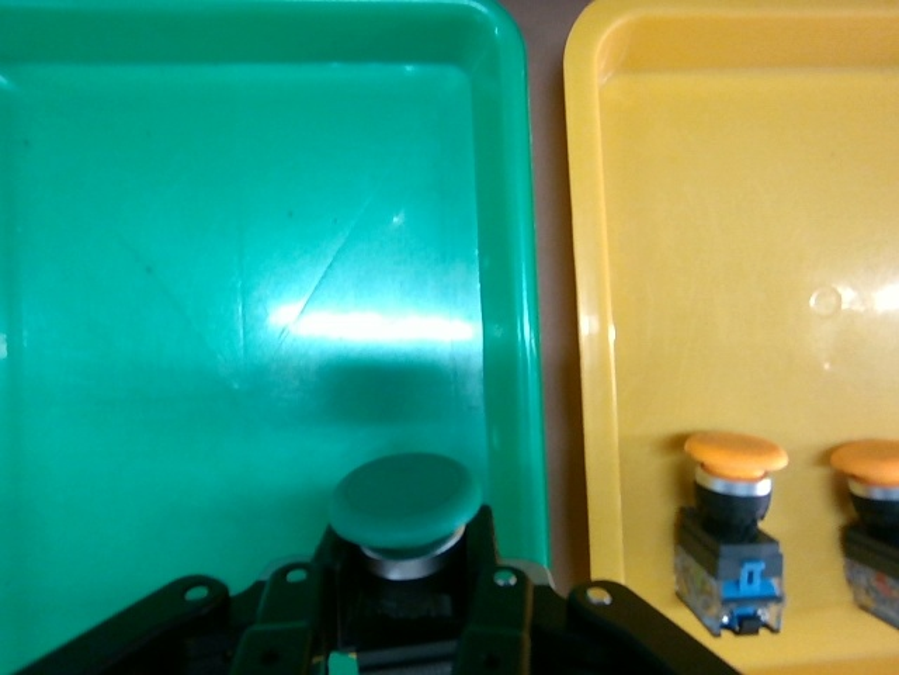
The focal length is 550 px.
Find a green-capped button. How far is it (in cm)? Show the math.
Position in the image: (403, 502)
Opposite edges: (332, 501), (481, 501)
Size in the image = 481 - 332 = 149 px
Real size ≈ 3.8 cm
Depth = focal length · real size / size in the image = 550 · 3.8 / 149 = 14.0 cm
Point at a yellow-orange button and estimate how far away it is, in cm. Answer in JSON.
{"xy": [728, 456], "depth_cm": 22.4}
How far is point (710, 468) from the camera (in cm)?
22.9
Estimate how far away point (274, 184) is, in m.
0.242
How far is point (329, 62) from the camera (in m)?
0.244
